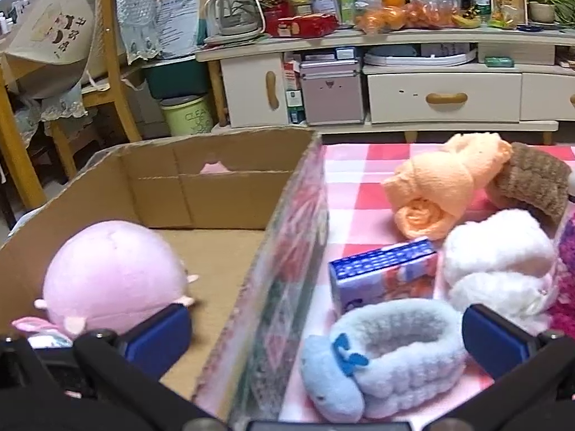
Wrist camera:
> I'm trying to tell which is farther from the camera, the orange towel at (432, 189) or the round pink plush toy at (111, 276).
the orange towel
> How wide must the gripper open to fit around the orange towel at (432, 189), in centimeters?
5 cm
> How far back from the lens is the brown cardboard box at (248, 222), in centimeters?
37 cm
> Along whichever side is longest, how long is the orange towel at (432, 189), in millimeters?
106 mm
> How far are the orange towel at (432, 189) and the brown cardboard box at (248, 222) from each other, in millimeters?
168 mm
